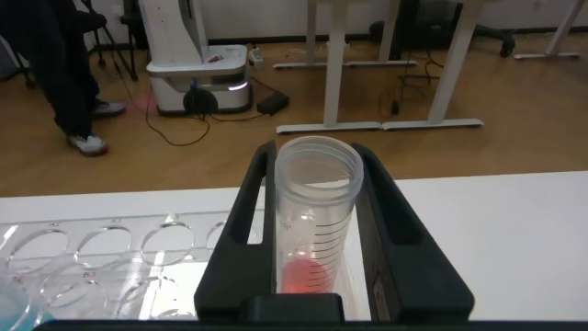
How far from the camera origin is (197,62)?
5.574 feet

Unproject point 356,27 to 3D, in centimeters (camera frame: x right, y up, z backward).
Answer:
(67.9, 138.8, -298.8)

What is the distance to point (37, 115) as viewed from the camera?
187.7cm

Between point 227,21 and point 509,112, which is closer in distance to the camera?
point 509,112

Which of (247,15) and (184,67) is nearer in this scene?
(184,67)

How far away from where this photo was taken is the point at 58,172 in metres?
1.441

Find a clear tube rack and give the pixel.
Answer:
(110,253)

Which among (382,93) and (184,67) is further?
(382,93)

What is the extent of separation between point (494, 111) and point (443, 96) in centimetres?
54.0

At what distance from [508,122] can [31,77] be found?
339.2 centimetres

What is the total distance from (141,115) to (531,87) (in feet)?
8.712

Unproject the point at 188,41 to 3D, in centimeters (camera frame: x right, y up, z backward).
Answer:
(-54.9, 67.2, -162.0)

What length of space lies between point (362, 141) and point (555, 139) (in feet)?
3.439

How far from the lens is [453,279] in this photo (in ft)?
0.263

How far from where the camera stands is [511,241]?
246 mm

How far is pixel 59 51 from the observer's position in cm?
138.0

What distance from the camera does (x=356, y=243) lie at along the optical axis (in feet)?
0.812

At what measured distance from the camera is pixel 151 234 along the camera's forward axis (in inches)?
7.03
